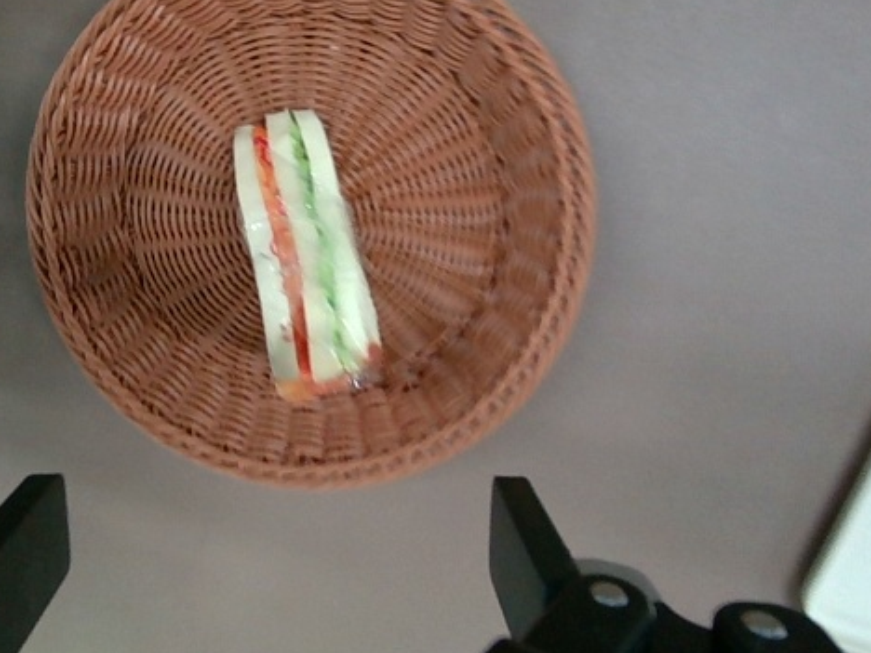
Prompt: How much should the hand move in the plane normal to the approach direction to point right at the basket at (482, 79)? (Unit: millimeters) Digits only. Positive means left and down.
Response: [-88, -107]

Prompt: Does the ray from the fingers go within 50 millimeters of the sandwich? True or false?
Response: true

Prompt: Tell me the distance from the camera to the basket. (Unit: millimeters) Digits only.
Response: 370

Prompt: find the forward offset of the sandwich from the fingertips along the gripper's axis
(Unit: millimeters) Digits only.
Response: 178

